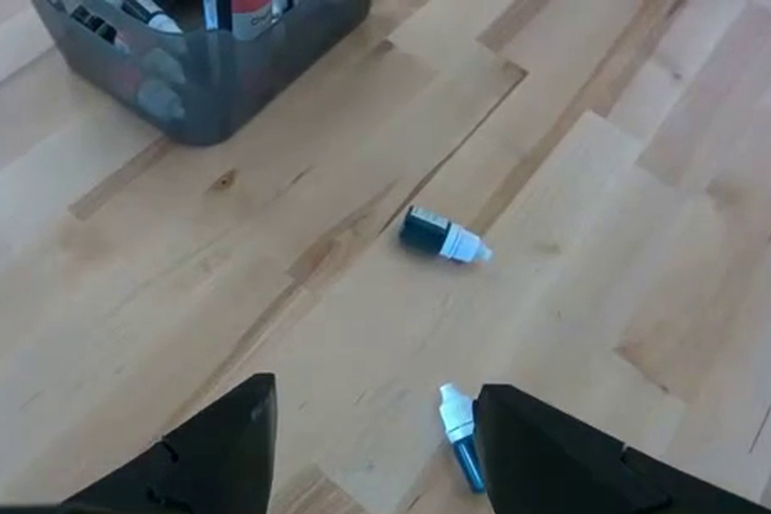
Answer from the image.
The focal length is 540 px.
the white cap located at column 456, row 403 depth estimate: 24.6 cm
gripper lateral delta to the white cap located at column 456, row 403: right by 4.7 cm
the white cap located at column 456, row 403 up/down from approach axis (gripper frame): down by 7.0 cm
